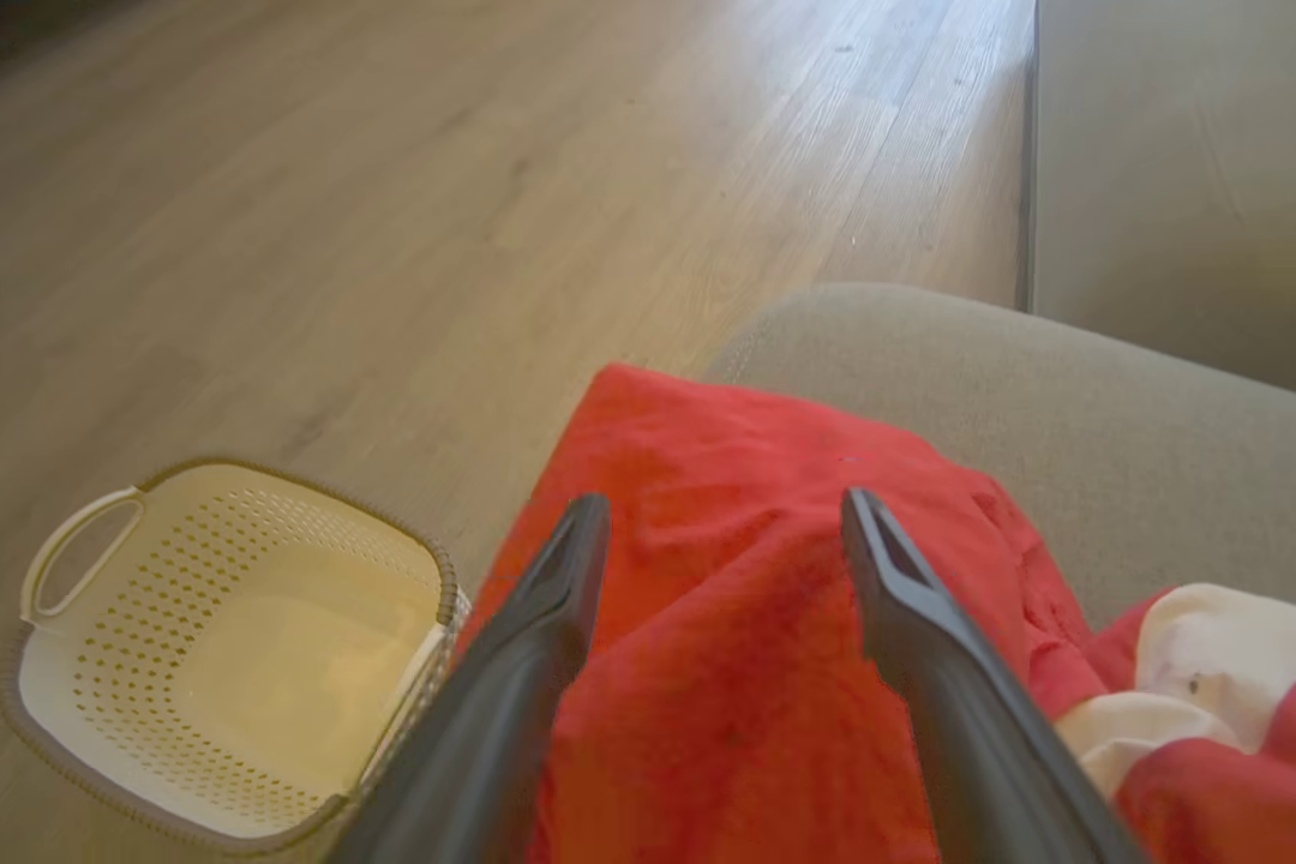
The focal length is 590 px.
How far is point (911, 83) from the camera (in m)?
1.146
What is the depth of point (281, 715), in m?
0.503
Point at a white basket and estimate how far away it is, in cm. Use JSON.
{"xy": [229, 648], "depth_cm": 52.8}
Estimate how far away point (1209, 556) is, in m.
0.230
